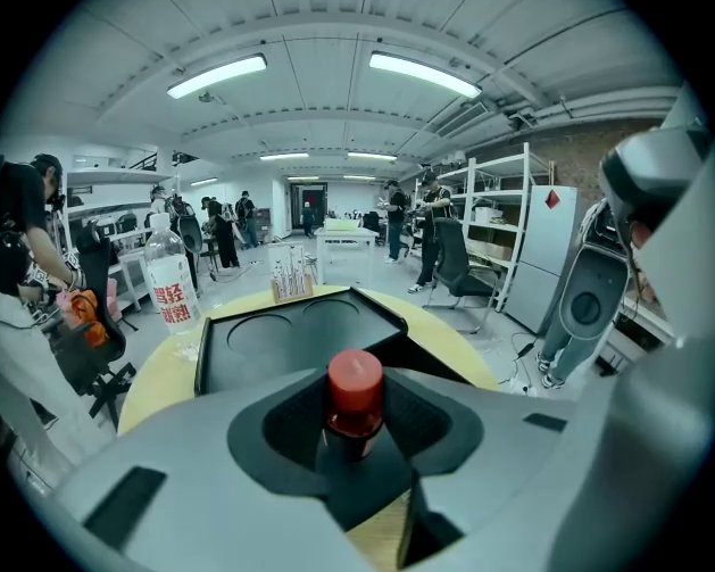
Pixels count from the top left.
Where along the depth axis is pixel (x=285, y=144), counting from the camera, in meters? 3.479 meters
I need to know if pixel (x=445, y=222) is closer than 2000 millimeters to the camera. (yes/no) yes
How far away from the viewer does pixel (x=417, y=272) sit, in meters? 3.181 meters
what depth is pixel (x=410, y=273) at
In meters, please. 3.098 meters
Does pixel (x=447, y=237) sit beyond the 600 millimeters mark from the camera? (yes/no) yes
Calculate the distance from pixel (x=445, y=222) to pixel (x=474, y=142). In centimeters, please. 296.4 centimeters
